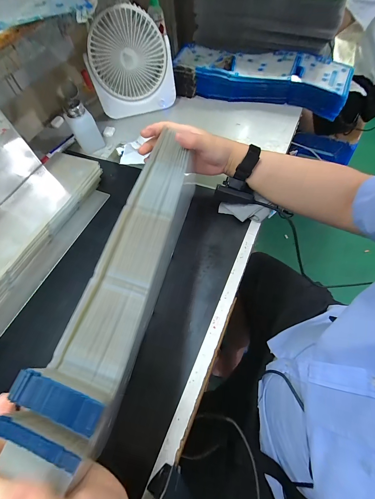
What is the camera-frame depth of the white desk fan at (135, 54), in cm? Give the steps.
Edge pixels: (126, 2), (126, 117)
Real span parallel to the image plane ≈ 27.2 cm
Span in pixels = 117 - 2 = 115 px
Focal length ≈ 220 px
Distance from the camera = focal length · real span / span in pixels = 220 · 27.2 / 115 = 52.0 cm
